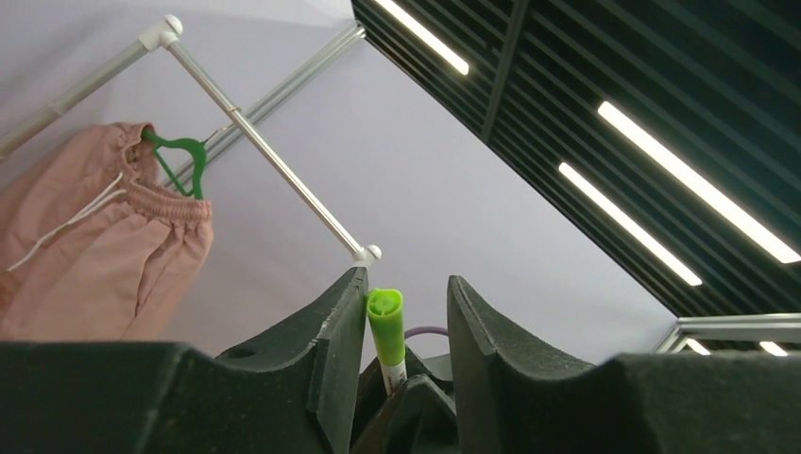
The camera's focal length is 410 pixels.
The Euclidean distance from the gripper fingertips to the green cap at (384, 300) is 21 millimeters.
